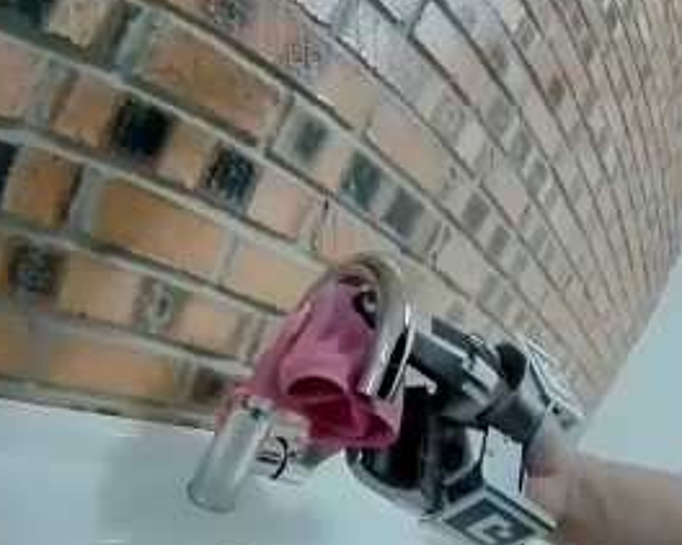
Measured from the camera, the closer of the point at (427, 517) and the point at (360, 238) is the point at (427, 517).
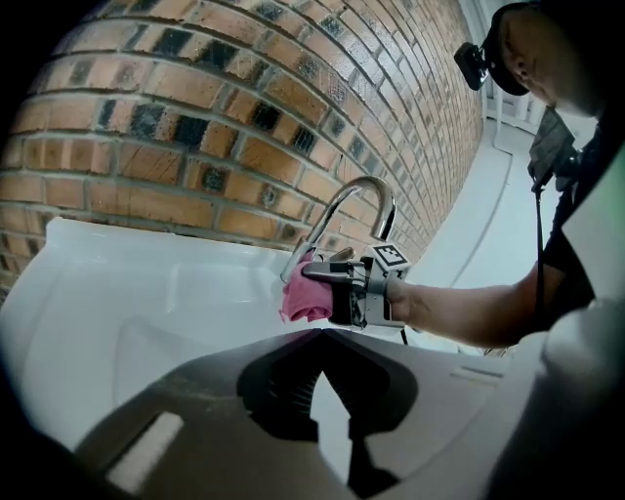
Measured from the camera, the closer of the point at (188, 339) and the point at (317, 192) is the point at (188, 339).
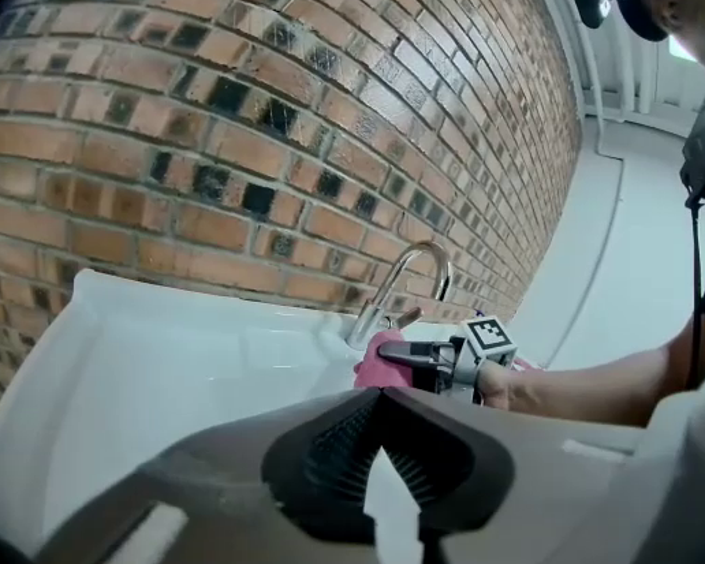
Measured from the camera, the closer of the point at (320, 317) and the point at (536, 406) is the point at (536, 406).
